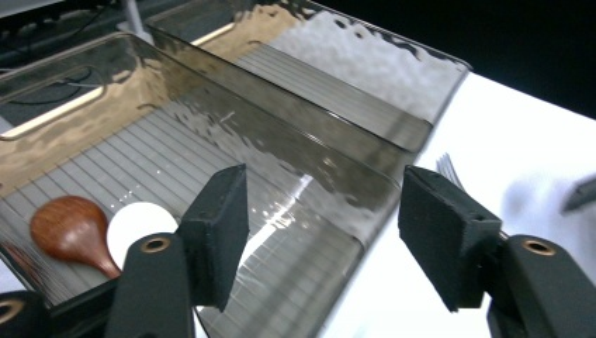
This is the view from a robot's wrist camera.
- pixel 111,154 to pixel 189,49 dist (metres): 0.112
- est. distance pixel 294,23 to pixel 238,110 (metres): 0.189
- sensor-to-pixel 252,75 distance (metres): 0.232
